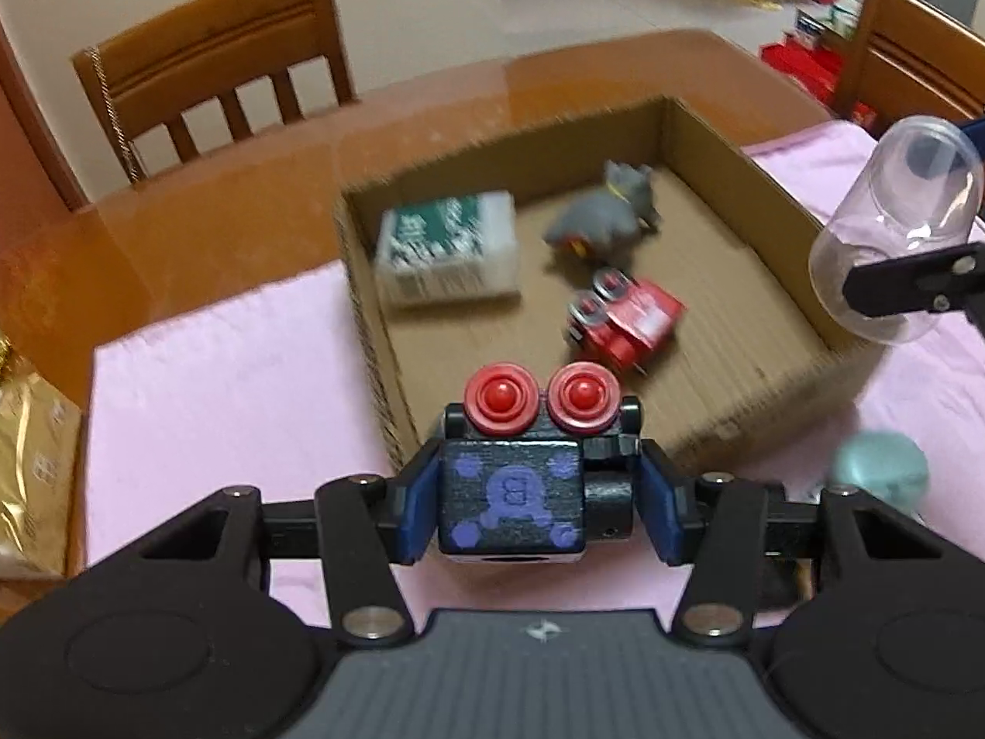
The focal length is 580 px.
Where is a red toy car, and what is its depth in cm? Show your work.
Location: (625, 320)
Edges: (574, 297), (663, 344)
Size in pixels = √((663 − 574)² + (344 − 297)²) = 101 px
Physical size ≈ 5.3 cm
Depth = focal length × physical size ÷ size in pixels = 580 × 5.3 ÷ 101 = 30.4 cm
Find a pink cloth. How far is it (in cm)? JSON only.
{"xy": [241, 390], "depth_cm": 33.5}
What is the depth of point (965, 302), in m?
0.12
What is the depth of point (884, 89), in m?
0.54
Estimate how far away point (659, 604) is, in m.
0.25
